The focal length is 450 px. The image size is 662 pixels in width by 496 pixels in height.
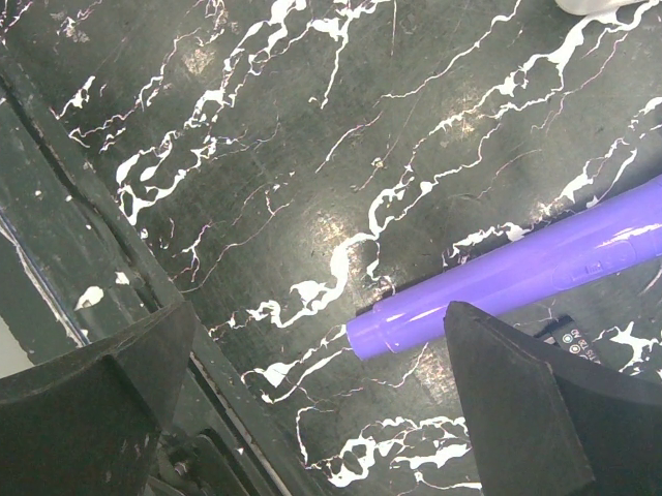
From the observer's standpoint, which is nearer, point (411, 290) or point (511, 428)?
point (511, 428)

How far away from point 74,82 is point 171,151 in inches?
3.72

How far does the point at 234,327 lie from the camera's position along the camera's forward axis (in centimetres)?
30.5

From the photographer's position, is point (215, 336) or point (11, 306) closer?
point (215, 336)

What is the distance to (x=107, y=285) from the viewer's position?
33.3 centimetres

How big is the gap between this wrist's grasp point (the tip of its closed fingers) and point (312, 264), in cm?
13.8

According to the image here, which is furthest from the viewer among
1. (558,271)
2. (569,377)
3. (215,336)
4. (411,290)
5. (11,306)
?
(11,306)

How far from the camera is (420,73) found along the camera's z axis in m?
0.258

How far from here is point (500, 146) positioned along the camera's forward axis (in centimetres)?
25.1

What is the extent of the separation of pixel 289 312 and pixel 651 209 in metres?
0.204

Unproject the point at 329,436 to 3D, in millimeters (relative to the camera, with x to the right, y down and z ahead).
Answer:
(-1, 125, 294)

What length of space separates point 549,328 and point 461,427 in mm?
80

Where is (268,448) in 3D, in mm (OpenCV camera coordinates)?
(-44, 140, 309)

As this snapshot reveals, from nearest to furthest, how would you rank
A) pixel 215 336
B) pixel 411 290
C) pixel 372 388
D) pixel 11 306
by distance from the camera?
pixel 411 290 → pixel 372 388 → pixel 215 336 → pixel 11 306

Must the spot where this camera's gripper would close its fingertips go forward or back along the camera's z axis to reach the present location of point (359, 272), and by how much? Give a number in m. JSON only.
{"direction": "forward", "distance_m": 0.130}

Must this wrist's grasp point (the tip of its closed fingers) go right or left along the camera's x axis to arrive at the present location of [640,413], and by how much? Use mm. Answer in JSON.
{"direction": "right", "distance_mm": 44}

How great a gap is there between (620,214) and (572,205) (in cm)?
3.5

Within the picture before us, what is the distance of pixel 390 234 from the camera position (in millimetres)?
271

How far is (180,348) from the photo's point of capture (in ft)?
0.439

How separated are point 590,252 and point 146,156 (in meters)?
0.278

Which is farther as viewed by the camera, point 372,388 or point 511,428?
point 372,388

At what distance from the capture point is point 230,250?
300 millimetres

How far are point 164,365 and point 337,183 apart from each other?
179 mm

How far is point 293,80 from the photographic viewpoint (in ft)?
0.911

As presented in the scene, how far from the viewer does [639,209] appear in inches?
8.16

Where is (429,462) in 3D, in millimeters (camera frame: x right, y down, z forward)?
(62, 134, 278)

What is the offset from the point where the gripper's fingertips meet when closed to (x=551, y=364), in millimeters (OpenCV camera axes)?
(47, 2, -61)
